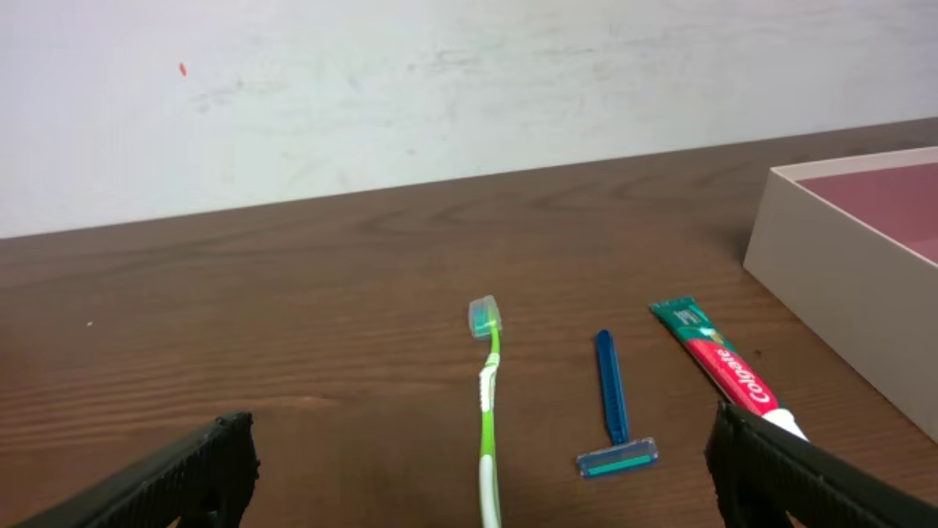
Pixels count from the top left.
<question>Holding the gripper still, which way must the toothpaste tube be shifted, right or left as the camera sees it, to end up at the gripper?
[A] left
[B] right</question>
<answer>A</answer>
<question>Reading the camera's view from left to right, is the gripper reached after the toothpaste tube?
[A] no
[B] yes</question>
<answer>A</answer>
